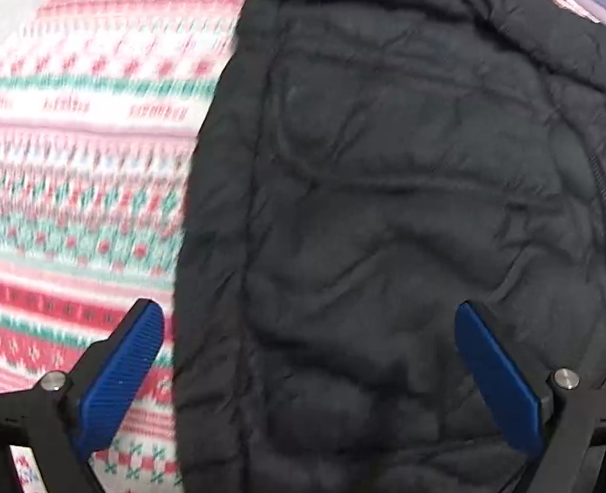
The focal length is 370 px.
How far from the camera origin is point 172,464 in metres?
0.14

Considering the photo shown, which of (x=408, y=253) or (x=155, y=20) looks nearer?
(x=408, y=253)

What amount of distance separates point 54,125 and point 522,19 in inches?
17.31

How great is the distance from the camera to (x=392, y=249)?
17.3 centimetres

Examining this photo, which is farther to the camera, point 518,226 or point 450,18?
point 450,18

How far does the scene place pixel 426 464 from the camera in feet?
0.44

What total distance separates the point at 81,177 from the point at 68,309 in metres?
0.08

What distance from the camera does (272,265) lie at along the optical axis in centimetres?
16.8

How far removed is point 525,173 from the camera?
0.20 m

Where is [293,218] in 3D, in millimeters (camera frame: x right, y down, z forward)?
(-5, -13, 177)

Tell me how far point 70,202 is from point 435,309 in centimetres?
20.2

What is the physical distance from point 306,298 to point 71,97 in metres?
0.21

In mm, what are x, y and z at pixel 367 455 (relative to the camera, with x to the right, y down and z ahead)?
(27, 90, 136)

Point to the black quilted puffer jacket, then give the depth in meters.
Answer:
(417, 198), 0.183 meters

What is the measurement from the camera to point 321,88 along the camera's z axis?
204 millimetres

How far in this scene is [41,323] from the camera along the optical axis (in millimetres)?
149

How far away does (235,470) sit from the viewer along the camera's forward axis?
0.12 metres
